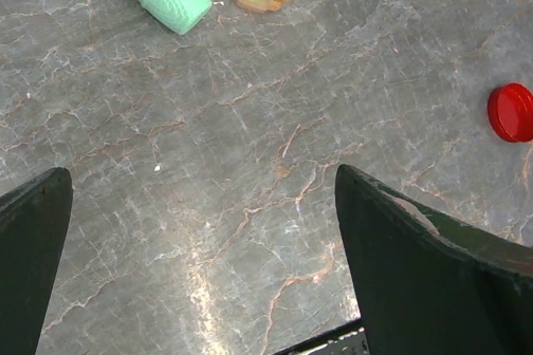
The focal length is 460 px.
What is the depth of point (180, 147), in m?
0.356
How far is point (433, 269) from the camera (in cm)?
8.5
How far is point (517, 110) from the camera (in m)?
0.486
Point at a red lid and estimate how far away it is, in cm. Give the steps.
Pixel: (512, 107)
Endpoints: (505, 86), (523, 142)
Apparent size = √((523 - 505)² + (142 - 86)²) = 59 px
True size ≈ 6.3 cm
Distance = focal length × true size / apparent size = 460 × 6.3 / 59 = 49.1 cm
